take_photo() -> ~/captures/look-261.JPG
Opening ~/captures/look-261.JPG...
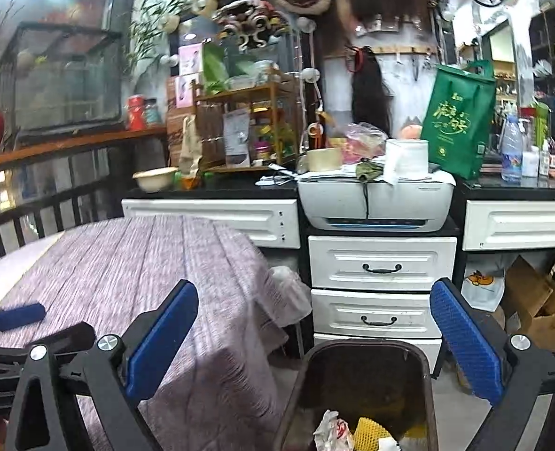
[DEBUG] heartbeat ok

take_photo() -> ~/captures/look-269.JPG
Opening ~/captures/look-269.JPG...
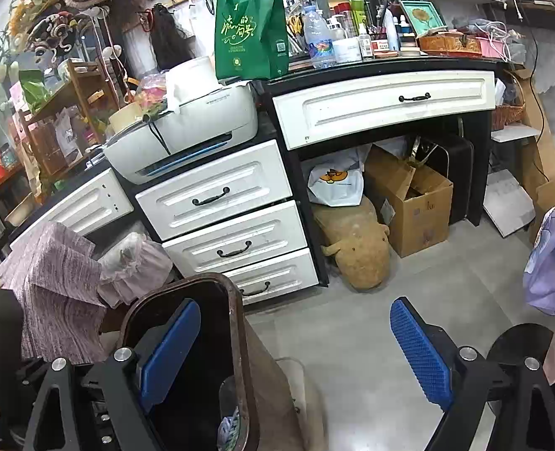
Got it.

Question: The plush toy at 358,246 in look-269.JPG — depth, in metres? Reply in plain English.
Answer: The depth of the plush toy at 358,246 in look-269.JPG is 0.810 metres.

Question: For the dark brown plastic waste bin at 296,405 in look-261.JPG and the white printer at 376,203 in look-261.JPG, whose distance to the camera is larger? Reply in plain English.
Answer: Looking at the dark brown plastic waste bin at 296,405 in look-261.JPG and the white printer at 376,203 in look-261.JPG, the one further back is the white printer.

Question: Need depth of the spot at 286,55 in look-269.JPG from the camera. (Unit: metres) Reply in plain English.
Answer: The camera's distance to the spot at 286,55 in look-269.JPG comes out to 0.626 metres.

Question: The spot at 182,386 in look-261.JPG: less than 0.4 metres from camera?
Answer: Yes

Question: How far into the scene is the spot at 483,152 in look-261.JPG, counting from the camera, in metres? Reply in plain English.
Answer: From where the picture was taken, the spot at 483,152 in look-261.JPG is about 0.682 metres away.

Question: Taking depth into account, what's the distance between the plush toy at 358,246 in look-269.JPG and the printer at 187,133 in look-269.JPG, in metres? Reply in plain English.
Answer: The plush toy at 358,246 in look-269.JPG and the printer at 187,133 in look-269.JPG sit about 0.615 metres from each other.

